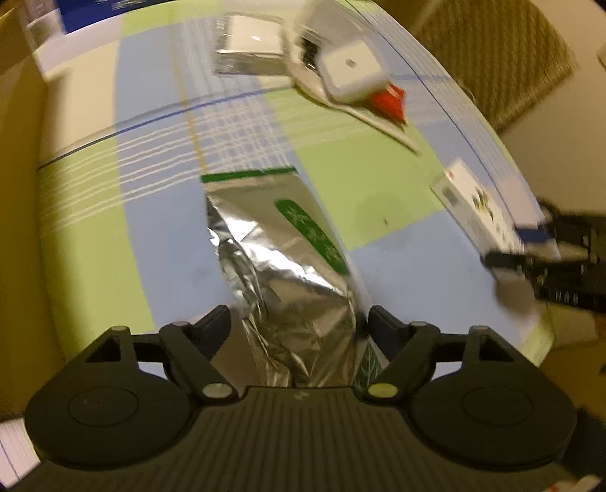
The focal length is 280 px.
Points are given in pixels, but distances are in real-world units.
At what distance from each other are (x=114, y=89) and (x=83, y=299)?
210 mm

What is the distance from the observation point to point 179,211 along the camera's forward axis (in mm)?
193

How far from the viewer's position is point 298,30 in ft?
0.928

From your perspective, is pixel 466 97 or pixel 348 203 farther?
pixel 466 97

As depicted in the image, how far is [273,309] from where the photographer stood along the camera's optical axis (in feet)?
0.406

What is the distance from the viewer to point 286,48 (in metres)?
0.241

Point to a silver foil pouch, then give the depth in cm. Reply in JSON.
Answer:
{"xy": [287, 264], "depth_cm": 13.0}

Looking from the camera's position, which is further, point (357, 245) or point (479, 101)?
point (479, 101)

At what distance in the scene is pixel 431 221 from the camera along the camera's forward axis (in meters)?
0.239

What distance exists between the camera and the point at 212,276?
18.4 centimetres

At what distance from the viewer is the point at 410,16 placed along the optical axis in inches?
27.26

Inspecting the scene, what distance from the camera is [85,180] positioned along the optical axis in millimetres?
182

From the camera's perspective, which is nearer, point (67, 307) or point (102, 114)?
point (67, 307)

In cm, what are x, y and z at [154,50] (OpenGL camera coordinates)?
(-17.1, 22.2, -23.9)

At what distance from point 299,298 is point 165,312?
0.102m

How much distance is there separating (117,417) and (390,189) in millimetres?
246

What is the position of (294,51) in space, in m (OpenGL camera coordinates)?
(-0.007, 0.217, -0.270)

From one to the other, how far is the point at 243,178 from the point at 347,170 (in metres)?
0.113
